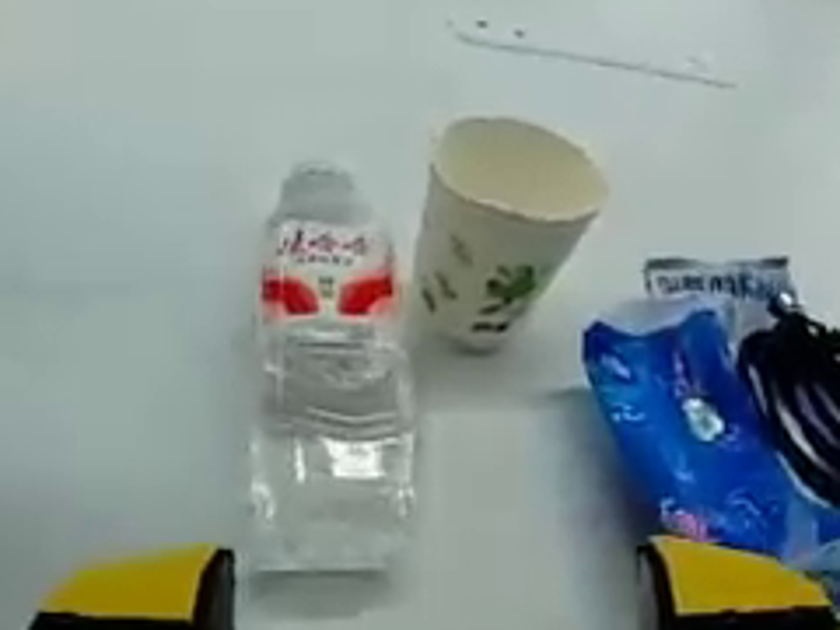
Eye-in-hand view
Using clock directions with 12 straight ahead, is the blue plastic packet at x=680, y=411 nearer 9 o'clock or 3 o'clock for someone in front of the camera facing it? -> 9 o'clock
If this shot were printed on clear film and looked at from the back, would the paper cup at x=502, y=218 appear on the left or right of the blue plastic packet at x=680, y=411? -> right
